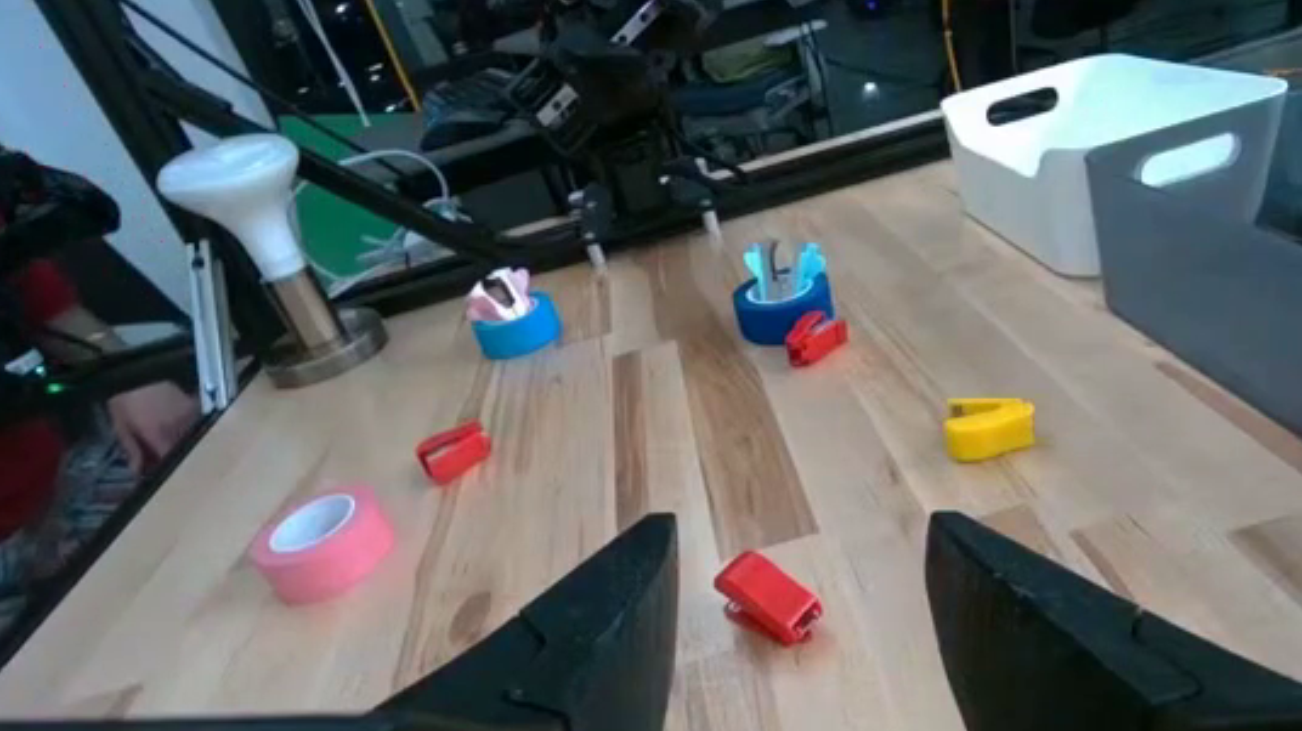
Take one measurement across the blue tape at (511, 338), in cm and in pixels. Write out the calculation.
True span ≈ 5.7 cm
Edge pixels: (482, 346), (555, 311)
Span in pixels = √((555 - 482)² + (346 - 311)²) = 81 px
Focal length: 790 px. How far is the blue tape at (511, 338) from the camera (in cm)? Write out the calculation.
Depth = focal length · true span / span in pixels = 790 · 5.7 / 81 = 55.6 cm
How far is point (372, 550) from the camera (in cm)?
38.0
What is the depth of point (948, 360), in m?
0.421
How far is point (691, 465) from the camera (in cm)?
39.2
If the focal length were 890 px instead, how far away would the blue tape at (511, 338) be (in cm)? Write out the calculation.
Depth = focal length · true span / span in pixels = 890 · 5.7 / 81 = 62.6 cm
